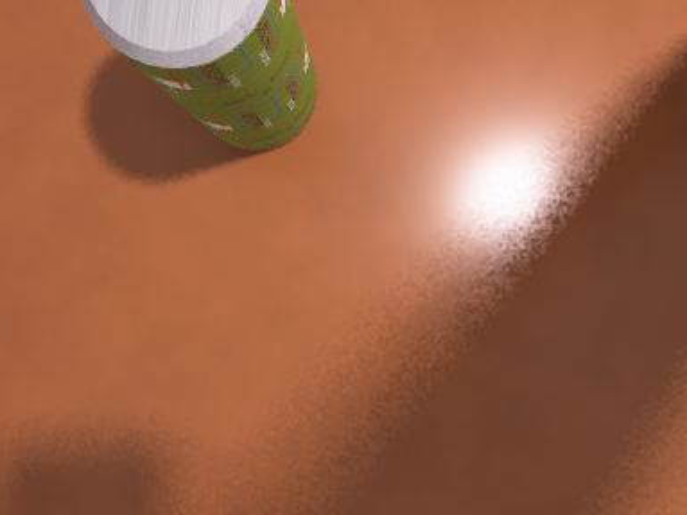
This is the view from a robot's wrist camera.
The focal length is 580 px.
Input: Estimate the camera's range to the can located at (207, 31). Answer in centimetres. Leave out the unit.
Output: 19.6
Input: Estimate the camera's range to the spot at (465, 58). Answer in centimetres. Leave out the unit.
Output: 31.1
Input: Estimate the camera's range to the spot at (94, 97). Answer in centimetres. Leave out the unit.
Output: 32.8
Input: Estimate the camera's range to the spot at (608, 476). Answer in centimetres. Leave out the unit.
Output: 29.2
